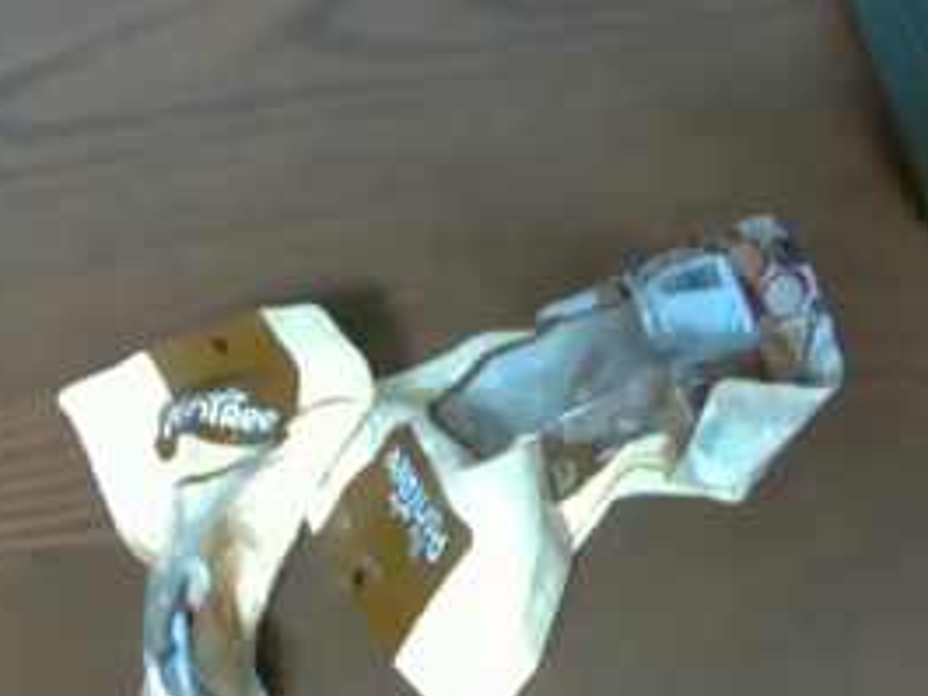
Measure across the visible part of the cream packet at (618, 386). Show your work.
Real size ≈ 22.3 cm
Edges: (366, 618), (786, 233)
Size in the image = √((786 - 366)² + (618 - 233)²) = 570 px
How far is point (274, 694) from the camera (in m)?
0.455
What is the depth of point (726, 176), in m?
0.476
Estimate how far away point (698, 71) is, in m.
0.496
